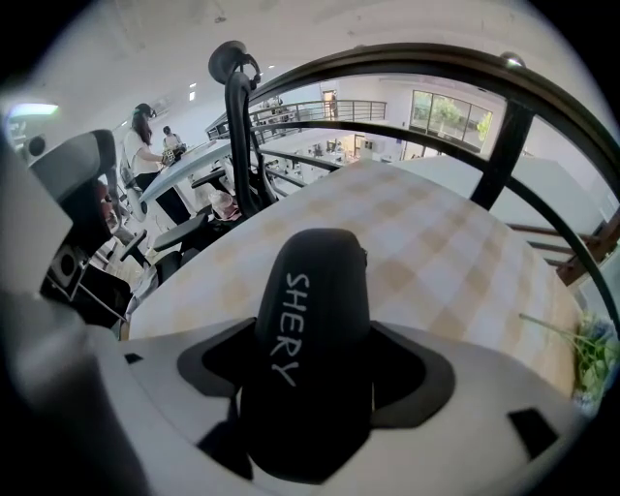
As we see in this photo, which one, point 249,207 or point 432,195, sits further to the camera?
point 249,207

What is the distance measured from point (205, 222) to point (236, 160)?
22.7 centimetres

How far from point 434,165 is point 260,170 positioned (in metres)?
1.92

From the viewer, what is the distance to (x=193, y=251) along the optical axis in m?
0.62

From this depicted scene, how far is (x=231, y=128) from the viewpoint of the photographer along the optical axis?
298 millimetres

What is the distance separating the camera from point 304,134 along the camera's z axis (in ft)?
13.02

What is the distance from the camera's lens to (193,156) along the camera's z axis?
2.986 feet

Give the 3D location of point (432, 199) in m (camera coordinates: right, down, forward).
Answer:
(0.191, -0.081, 0.188)

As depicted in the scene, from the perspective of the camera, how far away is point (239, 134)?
0.33m

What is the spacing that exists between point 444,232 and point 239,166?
53.6cm

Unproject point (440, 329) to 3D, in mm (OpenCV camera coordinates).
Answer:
(130, 82, 110)

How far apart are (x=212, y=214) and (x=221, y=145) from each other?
539 millimetres

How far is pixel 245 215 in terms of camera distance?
20.93 inches

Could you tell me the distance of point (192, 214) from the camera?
5.348 ft

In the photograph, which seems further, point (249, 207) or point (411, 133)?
point (249, 207)

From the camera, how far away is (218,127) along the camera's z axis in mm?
1536

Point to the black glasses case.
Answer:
[312,328]
